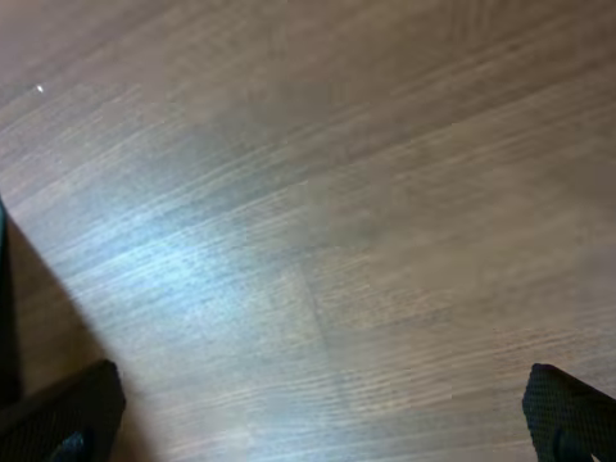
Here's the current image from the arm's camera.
estimated depth of the surface at (542, 362): 21.1 centimetres.
estimated depth of the surface at (306, 86): 23.2 centimetres.
estimated depth of the surface at (476, 116): 20.6 centimetres.
estimated depth of the surface at (375, 250): 23.2 centimetres.
